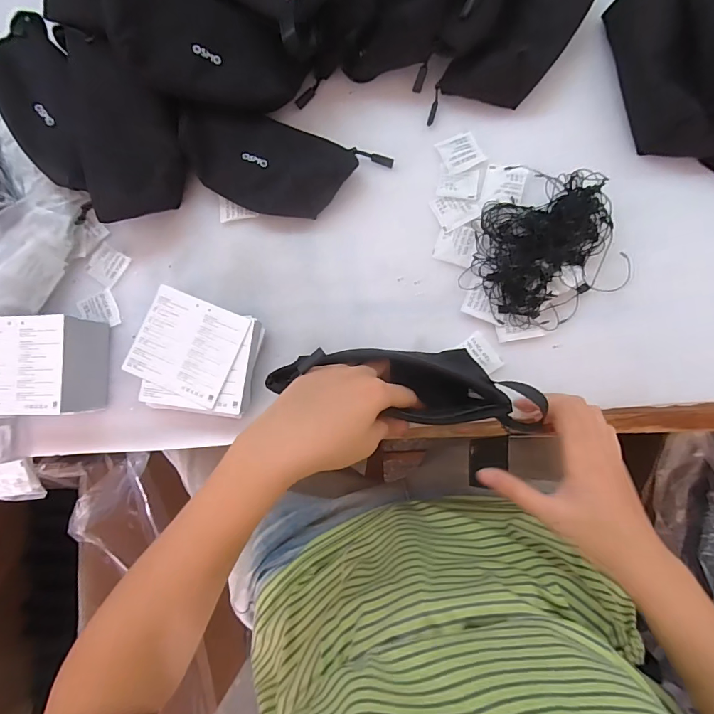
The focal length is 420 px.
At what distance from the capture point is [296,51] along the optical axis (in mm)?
354

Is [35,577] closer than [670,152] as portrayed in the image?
No

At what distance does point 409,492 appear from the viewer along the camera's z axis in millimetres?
472

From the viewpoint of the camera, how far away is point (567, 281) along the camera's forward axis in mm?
383

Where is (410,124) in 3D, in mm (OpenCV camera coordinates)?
(56, -241, 435)

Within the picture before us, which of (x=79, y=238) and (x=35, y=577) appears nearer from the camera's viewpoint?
(x=79, y=238)

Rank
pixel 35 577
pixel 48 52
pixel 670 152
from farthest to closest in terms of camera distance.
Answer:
pixel 35 577
pixel 48 52
pixel 670 152

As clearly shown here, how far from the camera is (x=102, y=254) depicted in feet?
1.475

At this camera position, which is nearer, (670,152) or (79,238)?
(670,152)

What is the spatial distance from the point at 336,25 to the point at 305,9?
56mm

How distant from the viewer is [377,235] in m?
0.426

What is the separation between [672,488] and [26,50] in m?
0.880

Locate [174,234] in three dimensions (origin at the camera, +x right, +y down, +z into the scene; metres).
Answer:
(-0.195, -0.131, 0.449)

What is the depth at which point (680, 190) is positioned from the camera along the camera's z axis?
39.8 centimetres

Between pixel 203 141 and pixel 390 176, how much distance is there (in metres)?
0.187

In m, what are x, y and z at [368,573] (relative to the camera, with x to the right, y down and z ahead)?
(0.010, 0.188, 0.364)

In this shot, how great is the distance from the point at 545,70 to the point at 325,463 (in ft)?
1.409

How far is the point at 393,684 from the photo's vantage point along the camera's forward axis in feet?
0.828

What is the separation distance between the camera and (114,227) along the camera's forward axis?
1.493ft

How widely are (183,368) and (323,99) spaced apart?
12.43 inches

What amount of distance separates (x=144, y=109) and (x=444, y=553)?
1.607ft

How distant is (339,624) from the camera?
331 mm

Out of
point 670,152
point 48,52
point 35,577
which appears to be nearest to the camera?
point 670,152
